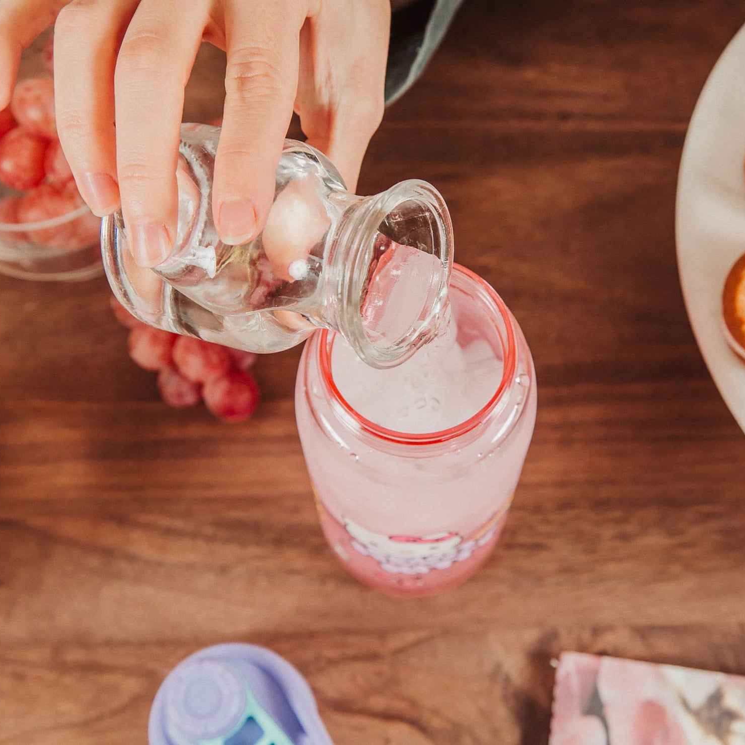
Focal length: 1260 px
> Could you tell me whether the red bottle rim at (x=458, y=428) would fit into a gap 5.5 inches wide?
yes
> Set the gripper width for the clear glass carafe at (x=297, y=263): how wide is it (inches)?
roughly 2.5 inches
> Compare the depth of the bunch of grapes at (x=193, y=368) and the red bottle rim at (x=458, y=428); which is closer to the camera?
the red bottle rim
> What is the distance between the camera and the clear glass carafe at (x=297, y=263) (inches)?
roughly 15.0 inches
